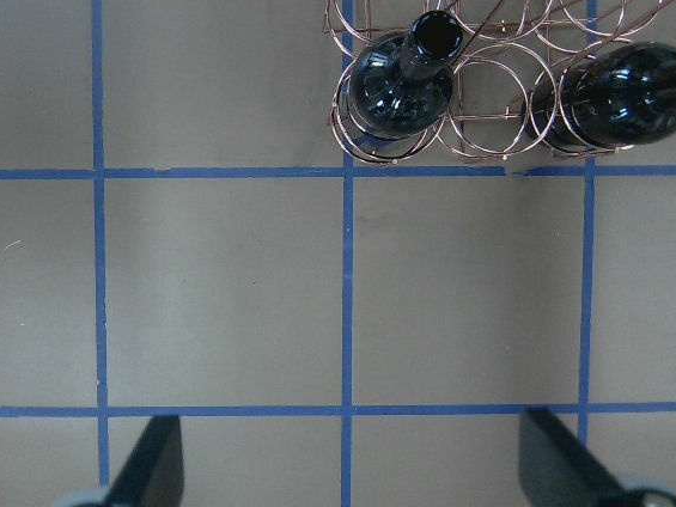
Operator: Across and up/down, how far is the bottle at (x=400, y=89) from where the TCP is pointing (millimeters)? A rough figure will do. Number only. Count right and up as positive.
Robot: [49, 125]
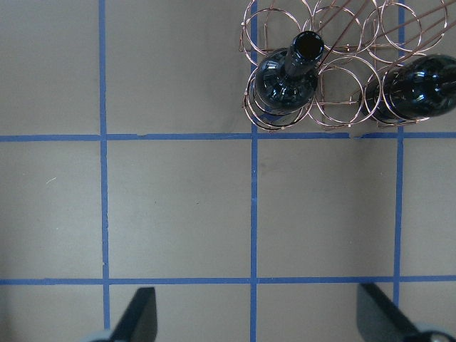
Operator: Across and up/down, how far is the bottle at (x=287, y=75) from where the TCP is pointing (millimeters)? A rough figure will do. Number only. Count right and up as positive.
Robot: [47, 140]
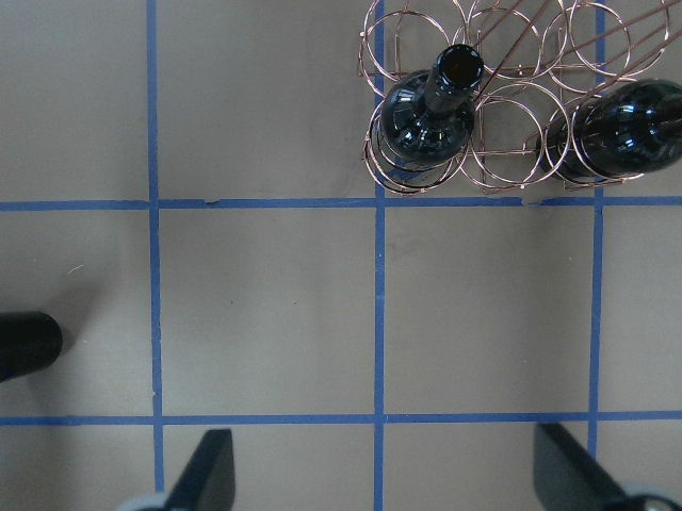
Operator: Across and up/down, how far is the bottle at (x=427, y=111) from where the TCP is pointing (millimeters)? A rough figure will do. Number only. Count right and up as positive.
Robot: [46, 141]
